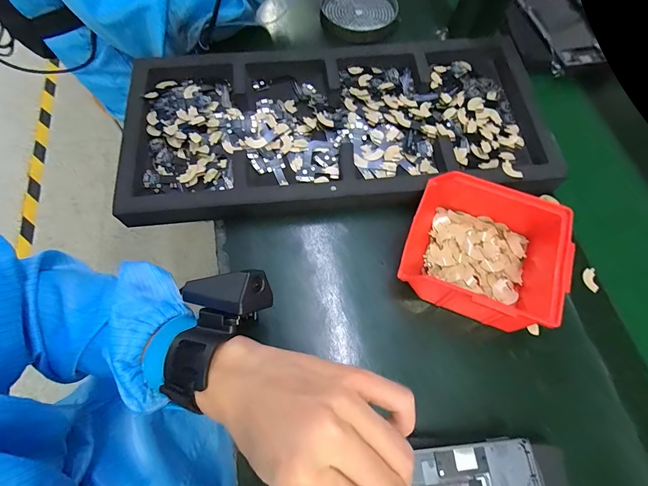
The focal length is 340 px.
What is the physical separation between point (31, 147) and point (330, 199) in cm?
142.2

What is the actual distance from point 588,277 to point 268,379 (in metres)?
0.351

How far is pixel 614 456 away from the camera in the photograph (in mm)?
279

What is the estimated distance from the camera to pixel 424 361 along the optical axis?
1.061 ft

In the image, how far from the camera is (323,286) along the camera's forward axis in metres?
0.348

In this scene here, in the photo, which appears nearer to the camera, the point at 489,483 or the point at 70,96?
the point at 489,483

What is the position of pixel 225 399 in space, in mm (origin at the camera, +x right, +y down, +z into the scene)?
(-64, 100, 218)

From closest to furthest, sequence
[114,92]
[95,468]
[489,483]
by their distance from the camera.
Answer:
[489,483] → [95,468] → [114,92]

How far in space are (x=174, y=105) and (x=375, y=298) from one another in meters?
0.332

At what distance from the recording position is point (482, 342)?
0.333 meters

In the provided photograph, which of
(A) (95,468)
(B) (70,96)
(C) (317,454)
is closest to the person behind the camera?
(C) (317,454)

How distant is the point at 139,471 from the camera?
34.0 centimetres

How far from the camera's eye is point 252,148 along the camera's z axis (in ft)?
1.295

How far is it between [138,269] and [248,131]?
0.687 ft

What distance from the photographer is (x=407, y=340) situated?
1.086 feet

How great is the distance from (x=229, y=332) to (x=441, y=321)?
209mm

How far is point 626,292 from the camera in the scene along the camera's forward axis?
0.410 m

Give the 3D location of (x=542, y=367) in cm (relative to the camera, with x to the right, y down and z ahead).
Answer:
(20.8, 11.8, 32.2)

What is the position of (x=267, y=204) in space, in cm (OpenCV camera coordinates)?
(-5.9, -4.0, 35.3)

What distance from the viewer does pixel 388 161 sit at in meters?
0.394

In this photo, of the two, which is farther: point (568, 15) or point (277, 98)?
point (568, 15)

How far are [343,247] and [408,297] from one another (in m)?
0.086

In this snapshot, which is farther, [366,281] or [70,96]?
[70,96]
